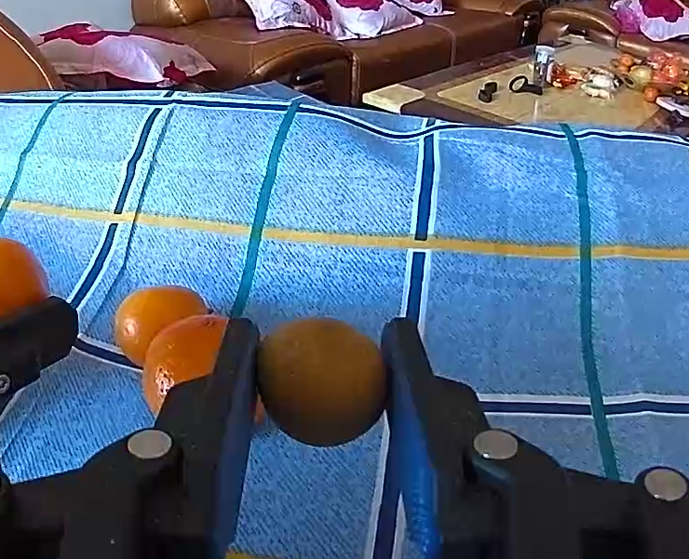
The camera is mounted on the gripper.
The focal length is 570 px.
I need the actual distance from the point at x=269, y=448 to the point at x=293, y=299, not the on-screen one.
Approx. 8.0 centimetres
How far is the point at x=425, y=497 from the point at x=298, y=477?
Approx. 12.1 centimetres
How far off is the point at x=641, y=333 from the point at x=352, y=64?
Approx. 196.5 centimetres
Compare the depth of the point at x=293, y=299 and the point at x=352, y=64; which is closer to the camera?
The point at x=293, y=299
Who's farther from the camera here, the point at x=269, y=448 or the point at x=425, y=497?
The point at x=269, y=448
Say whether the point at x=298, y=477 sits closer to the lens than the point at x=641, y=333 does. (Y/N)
Y
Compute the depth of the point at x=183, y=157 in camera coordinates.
Approx. 28.9 centimetres
